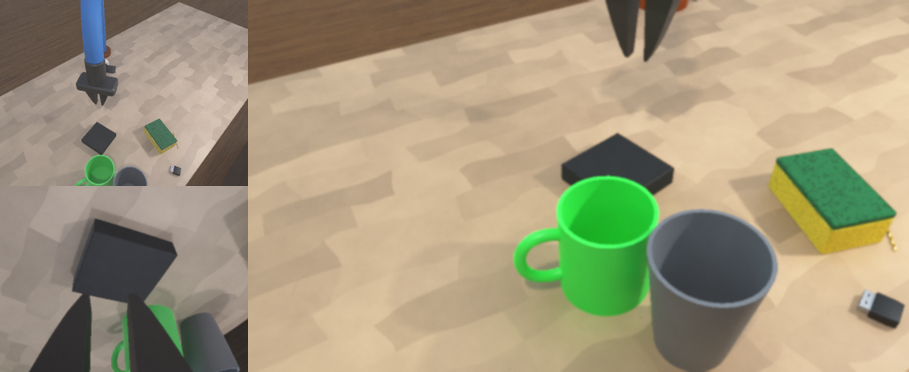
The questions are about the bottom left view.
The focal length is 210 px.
A straight line from the cup at column 206, row 349 to point column 193, row 239 would be 152 millimeters long.
The distance from the camera to point column 25, row 198 is 162 millimeters.
The actual distance between the box at column 121, row 262 and point column 147, row 199 is close to 62 millimeters.
